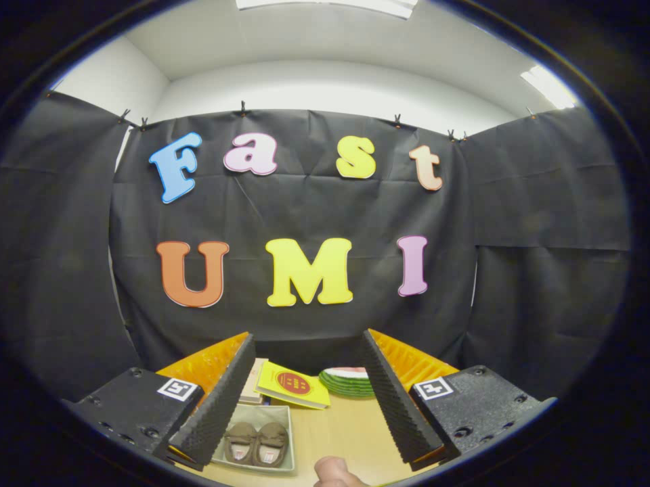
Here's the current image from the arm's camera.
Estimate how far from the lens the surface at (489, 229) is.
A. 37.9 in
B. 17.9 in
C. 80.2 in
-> A. 37.9 in
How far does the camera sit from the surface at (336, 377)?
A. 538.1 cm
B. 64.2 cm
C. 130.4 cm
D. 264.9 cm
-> B. 64.2 cm
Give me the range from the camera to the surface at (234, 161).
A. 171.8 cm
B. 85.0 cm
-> B. 85.0 cm
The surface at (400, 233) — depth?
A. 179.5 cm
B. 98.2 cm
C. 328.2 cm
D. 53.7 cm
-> B. 98.2 cm
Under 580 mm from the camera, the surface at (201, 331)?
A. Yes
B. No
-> B. No
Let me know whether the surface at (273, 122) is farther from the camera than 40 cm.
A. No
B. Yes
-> B. Yes
